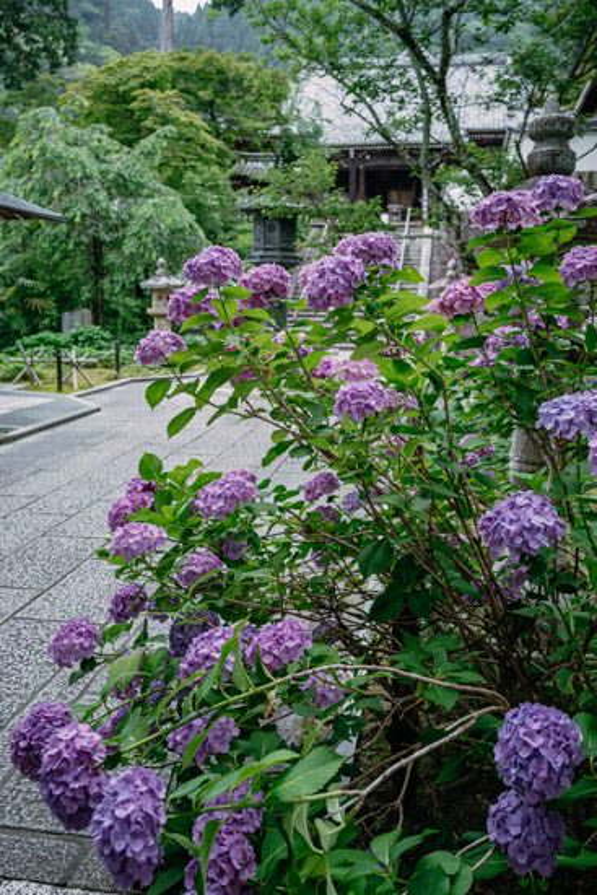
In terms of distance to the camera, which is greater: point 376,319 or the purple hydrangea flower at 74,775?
Point 376,319
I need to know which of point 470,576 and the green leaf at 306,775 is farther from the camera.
Point 470,576
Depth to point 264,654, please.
6.6 ft
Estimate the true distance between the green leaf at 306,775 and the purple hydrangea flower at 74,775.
1.5 ft
